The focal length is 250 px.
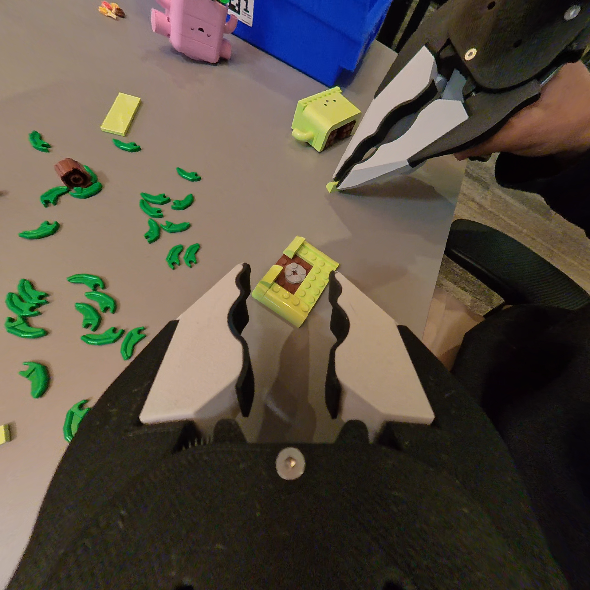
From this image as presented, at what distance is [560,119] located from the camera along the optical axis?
0.537 feet

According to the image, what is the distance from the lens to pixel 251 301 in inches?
6.74

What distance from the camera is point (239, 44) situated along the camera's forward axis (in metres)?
0.298

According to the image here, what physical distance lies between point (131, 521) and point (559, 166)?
325mm

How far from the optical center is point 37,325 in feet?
0.434

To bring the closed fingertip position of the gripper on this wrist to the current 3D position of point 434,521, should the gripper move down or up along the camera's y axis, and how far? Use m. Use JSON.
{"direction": "down", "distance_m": 0.054}

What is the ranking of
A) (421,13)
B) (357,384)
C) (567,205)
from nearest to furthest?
(357,384) < (567,205) < (421,13)

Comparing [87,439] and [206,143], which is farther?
[206,143]

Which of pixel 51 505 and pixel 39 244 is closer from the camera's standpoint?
pixel 51 505

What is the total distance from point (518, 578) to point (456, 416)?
0.095 ft

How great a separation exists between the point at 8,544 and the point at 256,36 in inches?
18.01

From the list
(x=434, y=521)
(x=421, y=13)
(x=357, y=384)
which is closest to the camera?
(x=434, y=521)

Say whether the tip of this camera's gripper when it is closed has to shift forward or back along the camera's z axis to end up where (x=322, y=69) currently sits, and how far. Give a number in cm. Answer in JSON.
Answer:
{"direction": "forward", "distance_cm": 14.4}

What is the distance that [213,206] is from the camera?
19.4 cm

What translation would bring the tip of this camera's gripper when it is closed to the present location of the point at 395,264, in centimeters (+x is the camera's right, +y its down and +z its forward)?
(8.9, -1.3, 6.8)

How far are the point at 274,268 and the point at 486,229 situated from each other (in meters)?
0.306

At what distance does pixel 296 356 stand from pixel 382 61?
48.4 cm

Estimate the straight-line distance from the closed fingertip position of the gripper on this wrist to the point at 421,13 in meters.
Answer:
2.306

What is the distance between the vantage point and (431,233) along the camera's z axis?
0.827 ft

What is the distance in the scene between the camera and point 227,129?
9.19 inches

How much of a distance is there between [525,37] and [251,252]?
202 mm

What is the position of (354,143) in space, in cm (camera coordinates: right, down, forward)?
(4.9, -12.6, 20.5)

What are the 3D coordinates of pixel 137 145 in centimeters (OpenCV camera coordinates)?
(-12.6, -12.0, 19.8)

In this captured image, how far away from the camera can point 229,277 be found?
0.118 m

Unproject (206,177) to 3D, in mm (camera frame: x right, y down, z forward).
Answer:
(-73, -97, 204)

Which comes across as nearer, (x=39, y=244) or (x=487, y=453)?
(x=487, y=453)

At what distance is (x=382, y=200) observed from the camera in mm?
252
